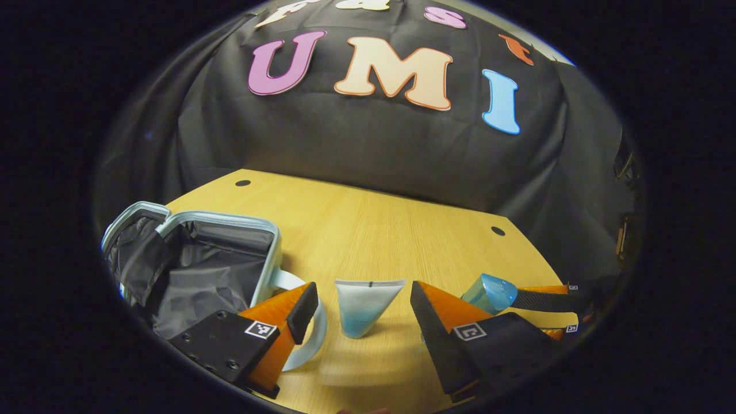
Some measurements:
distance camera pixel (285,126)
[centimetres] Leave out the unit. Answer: 49.3
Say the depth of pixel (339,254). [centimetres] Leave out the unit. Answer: 29.6
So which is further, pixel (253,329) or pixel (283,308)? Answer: pixel (283,308)
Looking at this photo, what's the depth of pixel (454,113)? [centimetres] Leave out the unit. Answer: 42.7
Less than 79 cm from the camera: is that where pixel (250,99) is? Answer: yes
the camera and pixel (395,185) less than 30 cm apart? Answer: no
